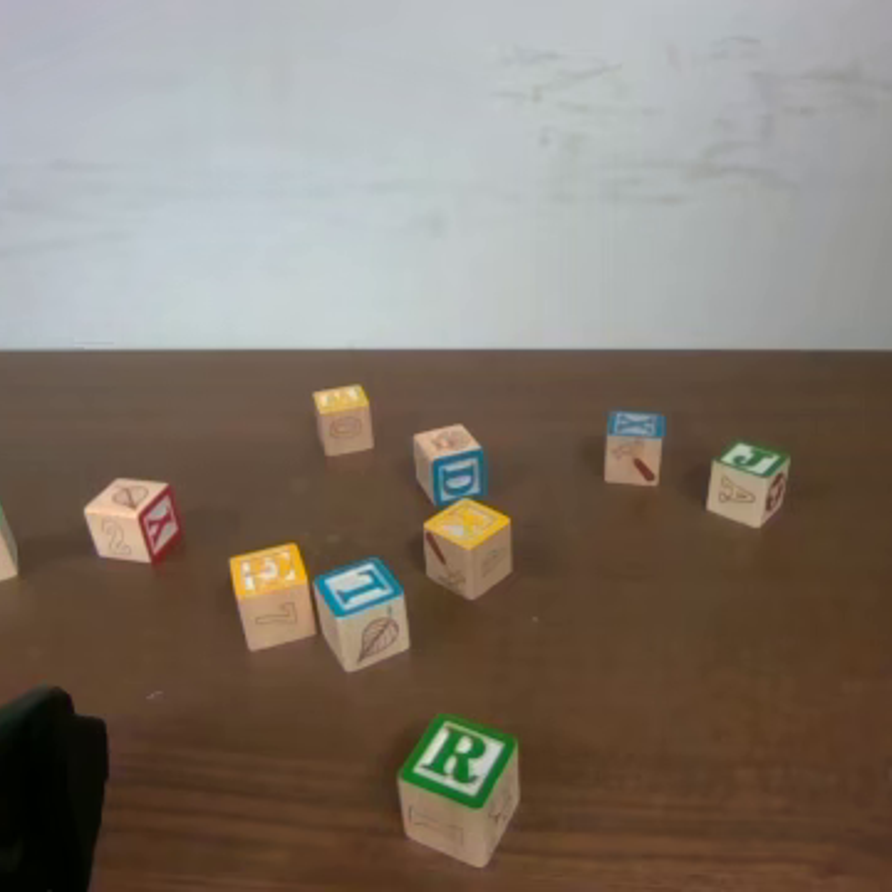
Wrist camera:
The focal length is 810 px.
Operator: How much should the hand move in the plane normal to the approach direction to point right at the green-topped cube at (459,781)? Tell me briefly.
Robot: It's 0.6 centimeters left and 13.0 centimeters down.
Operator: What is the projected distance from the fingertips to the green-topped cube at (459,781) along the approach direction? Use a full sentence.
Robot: The along-axis distance from the fingertips to the green-topped cube at (459,781) works out to 11.3 centimeters.
